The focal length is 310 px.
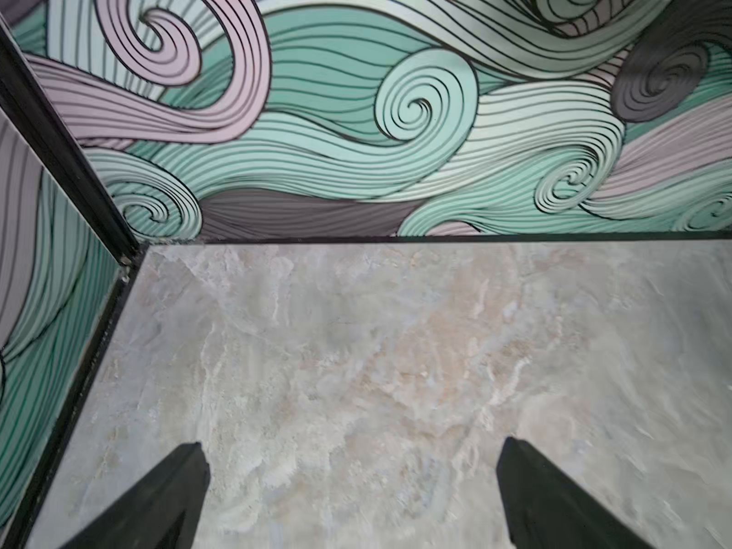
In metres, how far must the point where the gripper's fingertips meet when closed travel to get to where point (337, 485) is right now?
0.264

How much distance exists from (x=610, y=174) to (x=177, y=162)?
66.9cm

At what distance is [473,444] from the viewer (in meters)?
0.348

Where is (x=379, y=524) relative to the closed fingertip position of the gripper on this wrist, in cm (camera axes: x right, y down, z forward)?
(1.7, 17.5, 20.2)

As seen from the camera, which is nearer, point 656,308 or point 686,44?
point 686,44

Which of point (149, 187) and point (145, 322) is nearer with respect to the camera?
point (145, 322)

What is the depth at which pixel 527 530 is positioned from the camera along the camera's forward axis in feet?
0.272

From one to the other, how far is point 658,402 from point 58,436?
719 mm

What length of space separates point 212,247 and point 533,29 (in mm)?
500

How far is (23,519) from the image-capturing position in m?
0.284

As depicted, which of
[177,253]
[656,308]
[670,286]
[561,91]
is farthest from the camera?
[670,286]

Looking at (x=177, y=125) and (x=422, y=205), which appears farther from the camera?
(x=422, y=205)

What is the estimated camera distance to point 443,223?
0.557 metres

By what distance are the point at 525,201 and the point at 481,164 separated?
4.87 inches

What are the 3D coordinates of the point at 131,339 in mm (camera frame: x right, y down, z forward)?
(-302, 78, 380)

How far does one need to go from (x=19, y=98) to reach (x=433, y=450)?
0.566 meters

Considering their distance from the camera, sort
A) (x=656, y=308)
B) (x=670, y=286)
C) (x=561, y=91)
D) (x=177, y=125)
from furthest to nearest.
(x=670, y=286) → (x=656, y=308) → (x=561, y=91) → (x=177, y=125)

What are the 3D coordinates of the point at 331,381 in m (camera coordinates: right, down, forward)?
(-0.043, 0.123, 0.373)

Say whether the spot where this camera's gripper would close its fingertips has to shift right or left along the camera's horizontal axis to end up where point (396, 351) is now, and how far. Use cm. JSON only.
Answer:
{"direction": "right", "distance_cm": 4.4}

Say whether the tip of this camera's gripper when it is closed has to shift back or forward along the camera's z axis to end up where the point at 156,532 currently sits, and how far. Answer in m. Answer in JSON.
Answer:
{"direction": "back", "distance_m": 0.026}

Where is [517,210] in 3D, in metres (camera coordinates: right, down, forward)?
(0.265, -0.105, 0.559)

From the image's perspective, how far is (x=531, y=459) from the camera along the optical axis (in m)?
0.083

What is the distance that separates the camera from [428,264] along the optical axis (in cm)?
50.2

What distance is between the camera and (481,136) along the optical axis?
1.479 feet

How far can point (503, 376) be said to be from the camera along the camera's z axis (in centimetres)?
40.1

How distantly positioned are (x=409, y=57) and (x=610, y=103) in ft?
0.963

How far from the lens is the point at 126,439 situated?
313 mm
